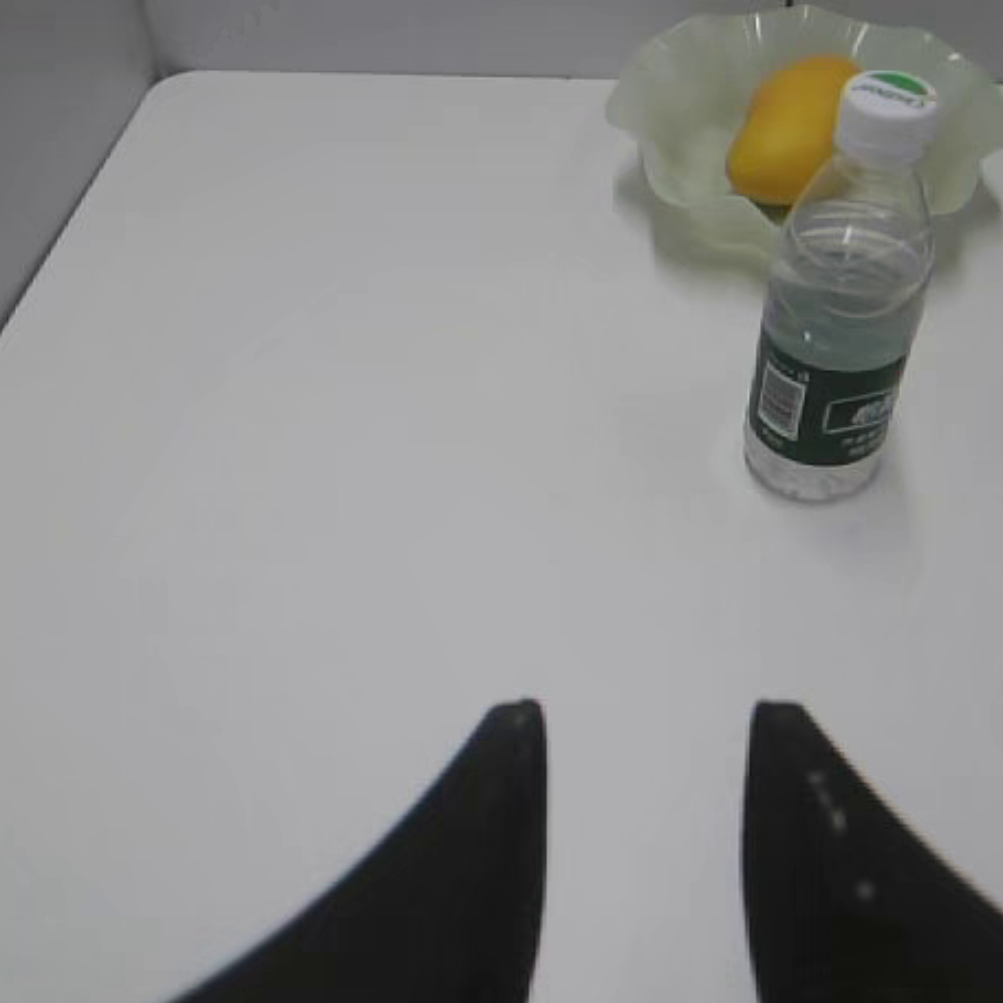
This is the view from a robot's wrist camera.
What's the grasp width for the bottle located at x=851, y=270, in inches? Somewhere near 2.1 inches.
